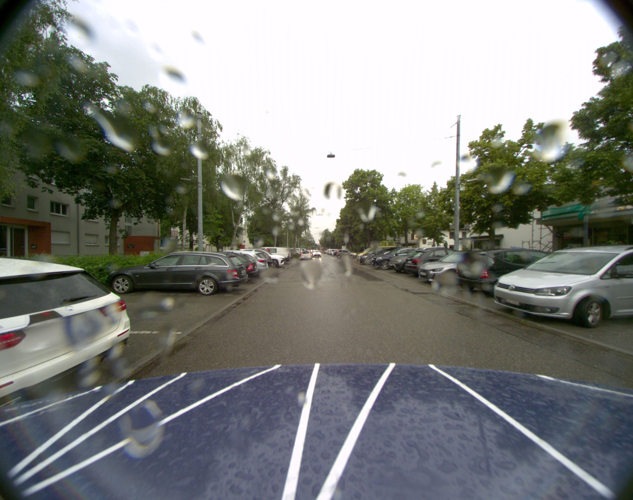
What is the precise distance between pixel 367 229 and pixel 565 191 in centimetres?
2188

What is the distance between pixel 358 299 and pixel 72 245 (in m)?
29.3

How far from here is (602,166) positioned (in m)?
9.15

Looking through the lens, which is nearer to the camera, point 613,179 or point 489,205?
point 613,179

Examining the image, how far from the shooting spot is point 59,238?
20496mm

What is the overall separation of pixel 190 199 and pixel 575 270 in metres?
21.4

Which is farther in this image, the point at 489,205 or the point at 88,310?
the point at 489,205

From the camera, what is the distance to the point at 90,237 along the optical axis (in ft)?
79.9

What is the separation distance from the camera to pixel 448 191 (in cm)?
1982

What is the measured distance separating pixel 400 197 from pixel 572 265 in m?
31.0

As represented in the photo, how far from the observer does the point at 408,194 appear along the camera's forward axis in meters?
33.0

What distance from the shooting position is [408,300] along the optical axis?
7506 millimetres

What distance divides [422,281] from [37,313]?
36.4 feet

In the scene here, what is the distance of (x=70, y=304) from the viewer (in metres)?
2.52

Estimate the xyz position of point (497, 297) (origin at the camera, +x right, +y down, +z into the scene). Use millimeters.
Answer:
(4533, 1122, 5593)

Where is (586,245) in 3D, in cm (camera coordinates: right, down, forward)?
(1728, -42, 1428)

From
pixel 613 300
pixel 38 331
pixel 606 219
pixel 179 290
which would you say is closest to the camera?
pixel 38 331

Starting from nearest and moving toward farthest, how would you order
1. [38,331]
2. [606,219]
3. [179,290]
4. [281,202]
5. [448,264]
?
[38,331]
[179,290]
[448,264]
[606,219]
[281,202]

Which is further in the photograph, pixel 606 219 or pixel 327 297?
pixel 606 219

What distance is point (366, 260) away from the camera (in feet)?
75.4

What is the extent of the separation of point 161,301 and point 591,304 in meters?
10.9

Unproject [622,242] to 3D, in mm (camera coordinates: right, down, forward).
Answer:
(22908, -776, 16711)

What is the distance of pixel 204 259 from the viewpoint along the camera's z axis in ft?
25.0
